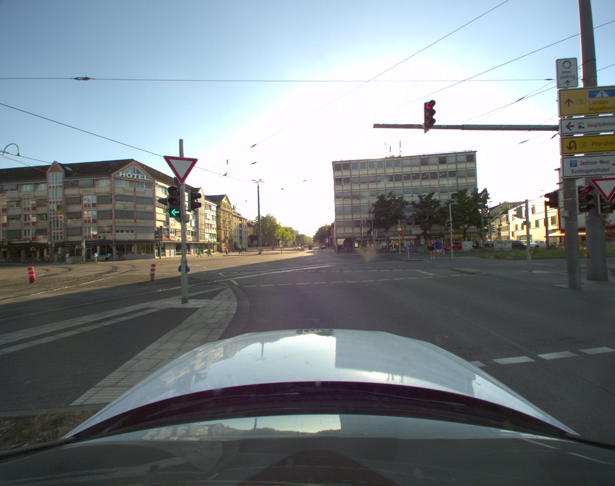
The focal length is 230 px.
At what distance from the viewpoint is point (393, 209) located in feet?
137

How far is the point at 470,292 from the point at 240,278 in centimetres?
941

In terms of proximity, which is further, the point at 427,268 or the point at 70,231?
the point at 70,231

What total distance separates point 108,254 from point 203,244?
26.9 meters

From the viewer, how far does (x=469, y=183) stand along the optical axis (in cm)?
4668

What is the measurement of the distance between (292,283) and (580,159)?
33.8 feet

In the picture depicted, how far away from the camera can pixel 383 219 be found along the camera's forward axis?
1740 inches

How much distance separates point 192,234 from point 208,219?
8499 millimetres

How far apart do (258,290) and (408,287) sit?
5.30 m

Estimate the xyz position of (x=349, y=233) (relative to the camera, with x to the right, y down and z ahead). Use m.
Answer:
(8.11, -1.77, 49.46)

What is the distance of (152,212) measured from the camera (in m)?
47.9

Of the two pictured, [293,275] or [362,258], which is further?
[362,258]

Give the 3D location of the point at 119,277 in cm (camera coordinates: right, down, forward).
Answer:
(-1140, 208, 1364)

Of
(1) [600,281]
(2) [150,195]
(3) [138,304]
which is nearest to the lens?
(3) [138,304]

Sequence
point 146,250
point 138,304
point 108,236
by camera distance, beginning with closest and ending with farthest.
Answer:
point 138,304
point 108,236
point 146,250

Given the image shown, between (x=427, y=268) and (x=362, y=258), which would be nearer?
(x=427, y=268)

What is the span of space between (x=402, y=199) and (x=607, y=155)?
3639 centimetres

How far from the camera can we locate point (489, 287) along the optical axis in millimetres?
7670

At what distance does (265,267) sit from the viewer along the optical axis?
1654 cm

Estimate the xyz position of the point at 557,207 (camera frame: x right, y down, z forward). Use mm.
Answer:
(8311, -1121, 7788)

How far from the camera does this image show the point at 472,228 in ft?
153

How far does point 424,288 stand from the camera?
772 centimetres

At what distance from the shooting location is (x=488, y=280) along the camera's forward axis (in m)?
8.89
